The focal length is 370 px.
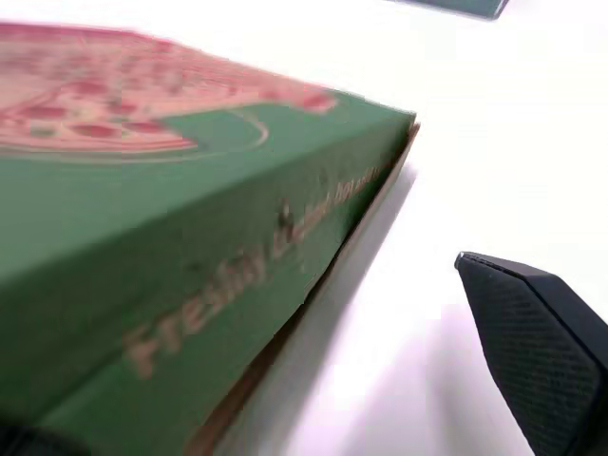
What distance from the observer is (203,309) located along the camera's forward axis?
2.67 inches

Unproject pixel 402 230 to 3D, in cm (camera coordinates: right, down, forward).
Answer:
(5.0, 0.0, 19.0)

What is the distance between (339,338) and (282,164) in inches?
3.84

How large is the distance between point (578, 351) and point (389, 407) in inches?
3.43

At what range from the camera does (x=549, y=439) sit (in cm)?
6.7

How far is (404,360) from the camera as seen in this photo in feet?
0.468

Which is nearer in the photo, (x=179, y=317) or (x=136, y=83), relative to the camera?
(x=179, y=317)

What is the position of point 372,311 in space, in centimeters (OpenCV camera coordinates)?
(2.9, 3.4, 15.8)

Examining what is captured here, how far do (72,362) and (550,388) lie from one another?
7.6cm

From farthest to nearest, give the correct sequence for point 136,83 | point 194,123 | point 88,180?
point 136,83 > point 194,123 > point 88,180

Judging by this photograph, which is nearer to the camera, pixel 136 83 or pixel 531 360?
pixel 531 360

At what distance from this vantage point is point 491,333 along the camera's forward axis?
8.5 centimetres

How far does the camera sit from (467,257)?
10.0cm

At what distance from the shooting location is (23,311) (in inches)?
1.69

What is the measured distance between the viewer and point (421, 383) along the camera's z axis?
0.448ft

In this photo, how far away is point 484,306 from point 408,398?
0.063 m

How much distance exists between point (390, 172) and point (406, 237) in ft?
0.111

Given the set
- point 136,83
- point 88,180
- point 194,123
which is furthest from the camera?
point 136,83

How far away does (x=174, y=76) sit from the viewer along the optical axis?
142 millimetres

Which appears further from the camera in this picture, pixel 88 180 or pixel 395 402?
pixel 395 402

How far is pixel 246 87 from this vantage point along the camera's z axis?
146 millimetres

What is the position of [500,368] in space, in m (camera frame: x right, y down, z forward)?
(0.043, 0.031, 0.082)
